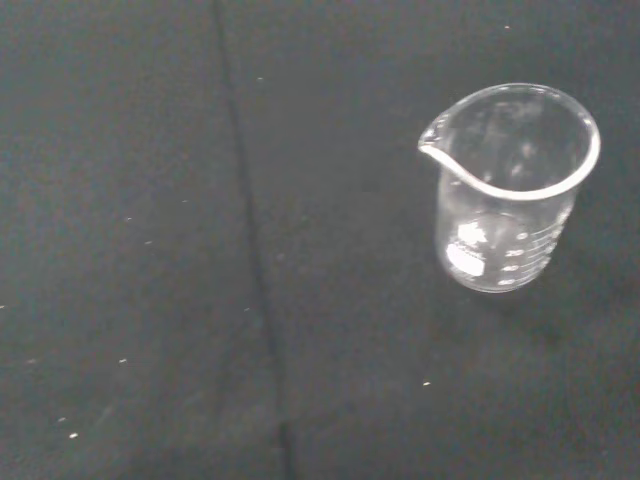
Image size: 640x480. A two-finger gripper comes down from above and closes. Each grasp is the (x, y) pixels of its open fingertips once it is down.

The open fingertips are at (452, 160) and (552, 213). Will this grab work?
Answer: No

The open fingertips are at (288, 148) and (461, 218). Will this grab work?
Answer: No

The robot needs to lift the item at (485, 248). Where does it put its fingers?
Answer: [[394, 163], [608, 206]]

